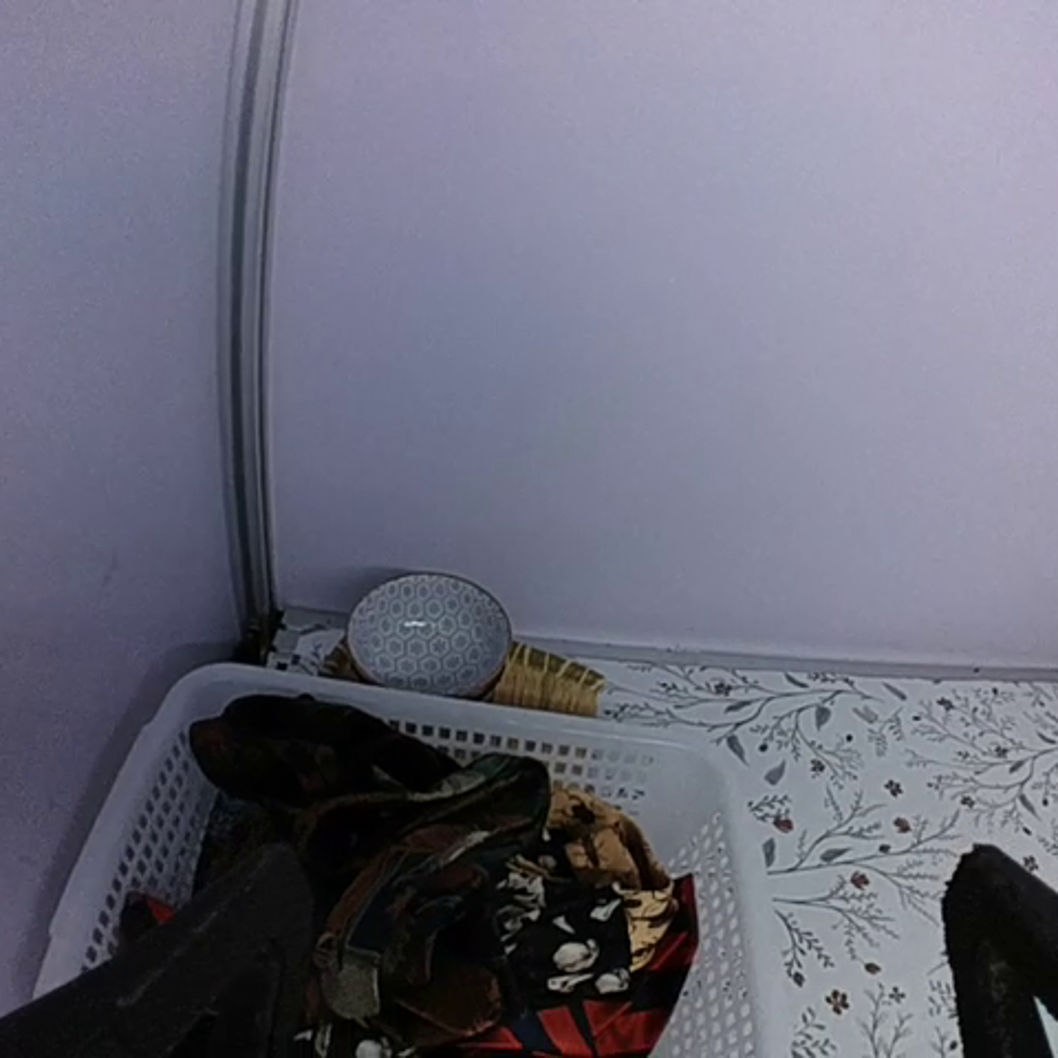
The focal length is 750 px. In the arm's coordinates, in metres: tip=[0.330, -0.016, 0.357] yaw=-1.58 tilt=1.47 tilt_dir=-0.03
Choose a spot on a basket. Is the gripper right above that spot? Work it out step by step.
Basket: pixel (664, 781)
Spot straight below the gripper: below the image
Error right in the image ≈ 0.085 m
Error up in the image ≈ 0.247 m
Image right, in the arm's axes = (cos(yaw), sin(yaw)) = (cos(-1.58), sin(-1.58)) = (-0.009, -1.000)
Image up, in the arm's axes = (-sin(yaw), cos(yaw)) = (1.000, -0.009)
Move = error right * image right + error up * image up = 0.085 * (-0.009, -1.000) + 0.247 * (1.000, -0.009) = (0.246, -0.087) m
Target = tip + move = (0.330, -0.016) + (0.246, -0.087) = (0.576, -0.103) m
Length of the move = sqrt(0.246^2 + (-0.087)^2) = 0.261 m
Lined up (within 0.02 m)? 0.261 >= 0.02, so no
